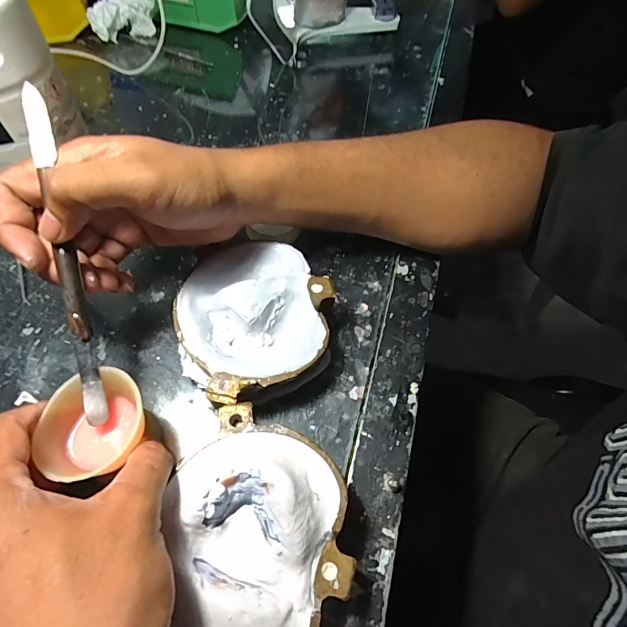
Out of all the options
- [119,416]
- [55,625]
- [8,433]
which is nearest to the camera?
[55,625]

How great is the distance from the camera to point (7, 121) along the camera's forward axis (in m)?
0.202

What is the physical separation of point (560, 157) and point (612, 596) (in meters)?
0.261

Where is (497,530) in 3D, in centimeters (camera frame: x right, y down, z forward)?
(15.8, 18.6, 34.5)

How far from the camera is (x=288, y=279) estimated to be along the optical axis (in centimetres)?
25.9

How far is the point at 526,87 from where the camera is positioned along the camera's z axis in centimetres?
80.6

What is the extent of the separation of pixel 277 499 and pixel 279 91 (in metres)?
0.412

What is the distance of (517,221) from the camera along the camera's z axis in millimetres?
285

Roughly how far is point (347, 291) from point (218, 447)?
0.144 metres

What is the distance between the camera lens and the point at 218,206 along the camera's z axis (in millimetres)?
223

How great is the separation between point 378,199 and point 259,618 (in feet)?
0.770

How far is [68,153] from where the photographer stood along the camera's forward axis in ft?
0.661

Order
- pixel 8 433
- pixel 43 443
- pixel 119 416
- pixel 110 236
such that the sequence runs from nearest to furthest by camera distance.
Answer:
pixel 8 433, pixel 43 443, pixel 119 416, pixel 110 236

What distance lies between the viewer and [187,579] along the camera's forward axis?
0.553 ft

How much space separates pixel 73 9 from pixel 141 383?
46.9 cm

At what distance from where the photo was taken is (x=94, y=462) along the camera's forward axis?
0.202m

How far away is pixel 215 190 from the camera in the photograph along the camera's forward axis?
0.709 feet

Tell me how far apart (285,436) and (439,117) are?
0.363m

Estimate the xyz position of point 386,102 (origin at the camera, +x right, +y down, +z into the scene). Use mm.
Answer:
(78, -224, 424)

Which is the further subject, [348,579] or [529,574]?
[529,574]

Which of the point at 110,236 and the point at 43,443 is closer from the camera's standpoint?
the point at 43,443

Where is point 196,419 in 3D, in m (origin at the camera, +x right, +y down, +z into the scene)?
(-0.072, 0.065, 0.241)

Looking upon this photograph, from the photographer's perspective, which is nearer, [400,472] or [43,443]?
[43,443]
